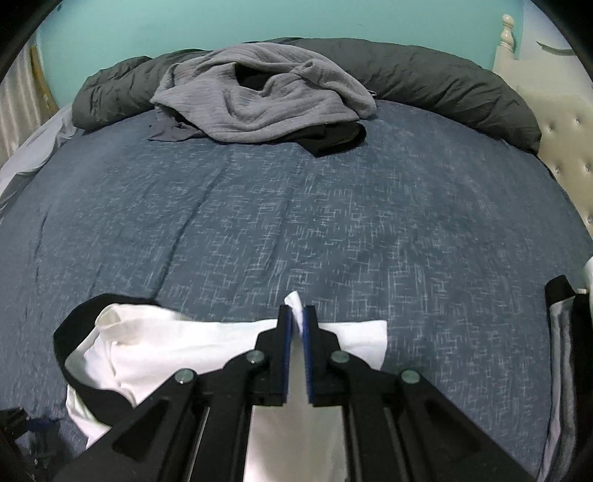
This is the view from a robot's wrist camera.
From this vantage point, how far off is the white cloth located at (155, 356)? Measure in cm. Around 12.9 cm.
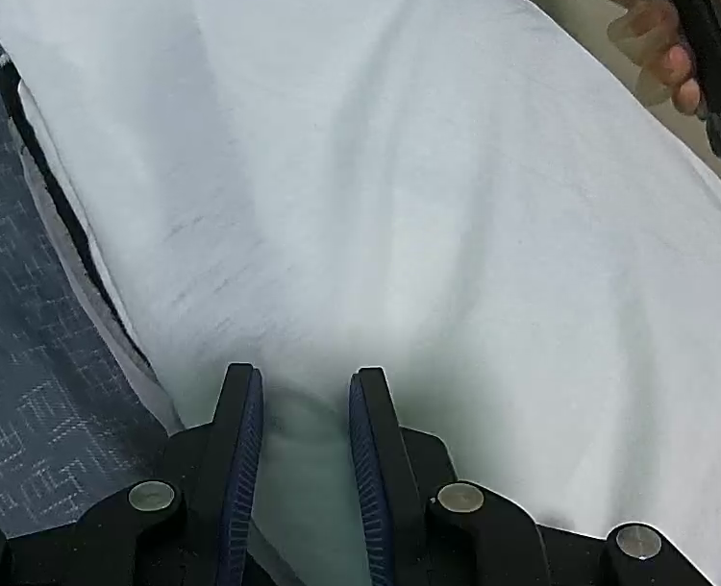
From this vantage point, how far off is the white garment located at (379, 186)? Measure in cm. Around 16.4 cm.
